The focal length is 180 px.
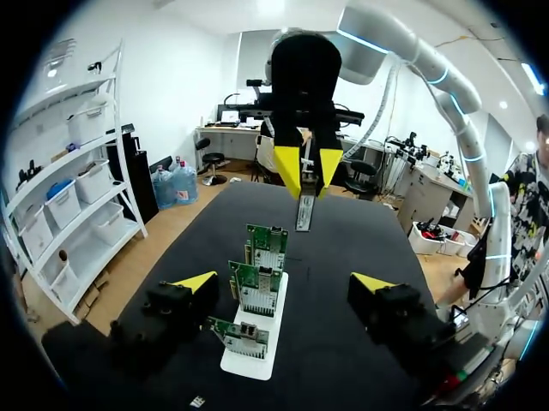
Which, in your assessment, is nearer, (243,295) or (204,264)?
(243,295)

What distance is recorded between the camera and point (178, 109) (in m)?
1.894

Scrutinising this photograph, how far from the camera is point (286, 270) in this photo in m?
0.381

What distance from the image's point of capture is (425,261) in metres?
1.349

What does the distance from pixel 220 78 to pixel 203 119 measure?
0.934 metres

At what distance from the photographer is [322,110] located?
0.163m

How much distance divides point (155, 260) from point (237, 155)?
2479mm

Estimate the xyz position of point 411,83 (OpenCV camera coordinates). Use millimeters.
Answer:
(2100, -2063, 1822)

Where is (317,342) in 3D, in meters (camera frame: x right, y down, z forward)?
(0.060, 0.228, 0.245)

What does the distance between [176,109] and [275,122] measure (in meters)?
2.555

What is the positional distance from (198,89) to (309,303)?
118.71 inches

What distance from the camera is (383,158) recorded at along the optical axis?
222.5 centimetres

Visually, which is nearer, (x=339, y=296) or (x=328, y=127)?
(x=328, y=127)

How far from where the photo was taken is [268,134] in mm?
1790

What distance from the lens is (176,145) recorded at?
2105mm

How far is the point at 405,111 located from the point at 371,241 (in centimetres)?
291.5

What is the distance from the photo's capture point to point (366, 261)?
414mm

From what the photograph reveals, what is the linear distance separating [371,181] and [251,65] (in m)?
2.751

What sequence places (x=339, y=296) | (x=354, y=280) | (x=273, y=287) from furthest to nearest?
1. (x=339, y=296)
2. (x=273, y=287)
3. (x=354, y=280)

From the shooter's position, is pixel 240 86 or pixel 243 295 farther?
pixel 240 86

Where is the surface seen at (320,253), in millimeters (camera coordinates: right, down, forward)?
(93, 110, 431)

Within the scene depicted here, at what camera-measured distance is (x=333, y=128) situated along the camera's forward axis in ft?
0.524

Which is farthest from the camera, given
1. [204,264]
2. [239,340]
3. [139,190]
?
[139,190]
